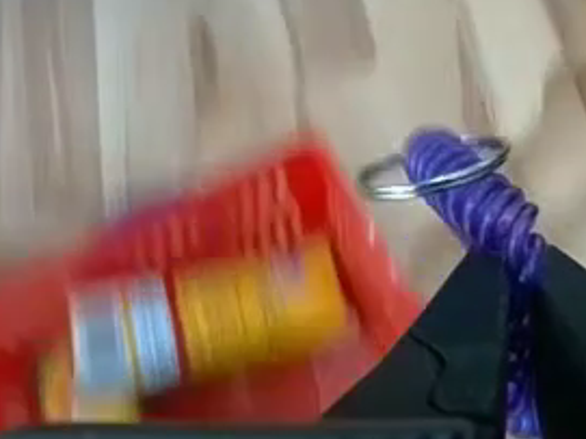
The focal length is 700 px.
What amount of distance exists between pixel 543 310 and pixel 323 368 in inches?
8.07

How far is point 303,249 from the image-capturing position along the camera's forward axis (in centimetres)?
28.5

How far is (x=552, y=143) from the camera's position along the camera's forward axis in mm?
303

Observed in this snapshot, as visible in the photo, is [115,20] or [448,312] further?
[115,20]

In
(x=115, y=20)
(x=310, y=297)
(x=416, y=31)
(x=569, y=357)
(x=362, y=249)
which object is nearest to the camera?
(x=569, y=357)

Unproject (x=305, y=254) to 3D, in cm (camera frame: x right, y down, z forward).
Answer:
(0.6, 1.3, 28.3)

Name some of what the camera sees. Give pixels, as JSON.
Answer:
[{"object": "purple coiled ring", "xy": [470, 195]}]

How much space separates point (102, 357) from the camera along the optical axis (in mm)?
256

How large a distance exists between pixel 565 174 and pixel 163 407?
190 millimetres

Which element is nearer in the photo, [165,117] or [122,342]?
[122,342]

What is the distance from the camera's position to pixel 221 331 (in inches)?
10.36

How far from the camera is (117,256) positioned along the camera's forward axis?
268 mm

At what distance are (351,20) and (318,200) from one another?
4.61 inches

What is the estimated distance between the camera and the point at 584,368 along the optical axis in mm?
67

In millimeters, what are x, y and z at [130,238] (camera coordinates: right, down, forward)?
(-55, 6, 264)

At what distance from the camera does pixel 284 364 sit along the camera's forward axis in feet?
0.934

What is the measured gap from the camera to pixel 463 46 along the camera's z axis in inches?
13.00

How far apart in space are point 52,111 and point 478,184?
0.900 ft
